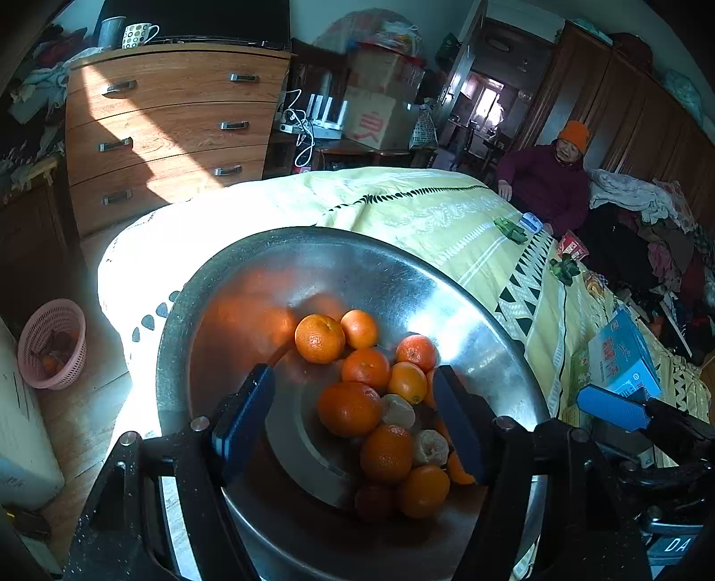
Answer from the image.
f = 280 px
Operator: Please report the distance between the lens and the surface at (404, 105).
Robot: around 127.6 cm
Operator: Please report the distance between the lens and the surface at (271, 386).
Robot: around 10.9 cm
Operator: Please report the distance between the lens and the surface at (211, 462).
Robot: around 6.1 cm
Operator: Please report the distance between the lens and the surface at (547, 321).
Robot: around 44.1 cm
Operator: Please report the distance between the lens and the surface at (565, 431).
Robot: around 7.2 cm
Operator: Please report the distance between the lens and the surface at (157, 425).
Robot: around 14.6 cm
